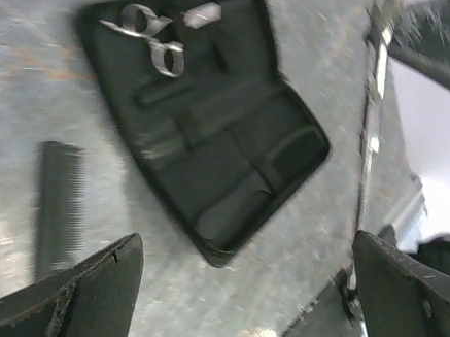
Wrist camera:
Are the gripper and the silver scissors @ (156, 23) aligned to within 4cm? Write 1 for yes and 0 for no. -> 0
Are the gripper and the black case @ (223, 141) aligned to within 5cm? Write 1 for yes and 0 for no. -> 0
How much reach is still needed along the approach axis to get level with the silver scissors @ (156, 23), in centimetres? -> 21.3cm
